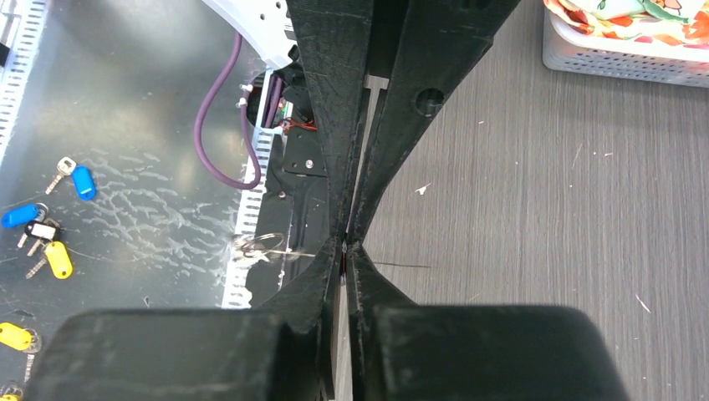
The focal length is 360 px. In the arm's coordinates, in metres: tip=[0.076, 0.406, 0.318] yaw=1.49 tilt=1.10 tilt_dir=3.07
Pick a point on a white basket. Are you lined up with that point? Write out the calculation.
White basket: at (582, 53)
Going straight down, the gripper lands at: (347, 275)
Error right in the picture ≈ 0.274 m
Error up in the picture ≈ 0.250 m
Picture right, in the arm's axes = (cos(yaw), sin(yaw)) = (cos(1.49), sin(1.49)) = (0.081, 0.997)
Picture up, in the arm's axes = (-sin(yaw), cos(yaw)) = (-0.997, 0.081)
Move = error right × picture right + error up × picture up = 0.274 × (0.081, 0.997) + 0.250 × (-0.997, 0.081) = (-0.227, 0.293) m
New position = tip + move = (0.076, 0.406) + (-0.227, 0.293) = (-0.151, 0.699) m
Length of the move = √((-0.227)² + 0.293²) = 0.371 m
Lined up (within 0.02 m)? 0.371 ≥ 0.02, so no
